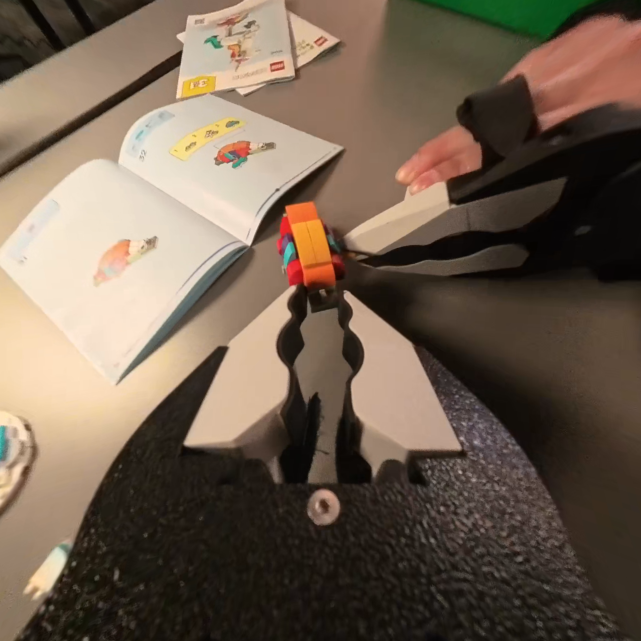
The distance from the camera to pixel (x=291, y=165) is 217 millimeters.
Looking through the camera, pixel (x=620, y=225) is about 119 millimeters away.
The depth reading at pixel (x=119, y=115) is 284 millimeters.
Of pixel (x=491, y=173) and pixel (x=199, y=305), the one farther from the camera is pixel (x=199, y=305).
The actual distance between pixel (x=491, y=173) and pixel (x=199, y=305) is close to 178 millimeters.
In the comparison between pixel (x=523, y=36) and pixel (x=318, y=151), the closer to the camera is pixel (x=318, y=151).
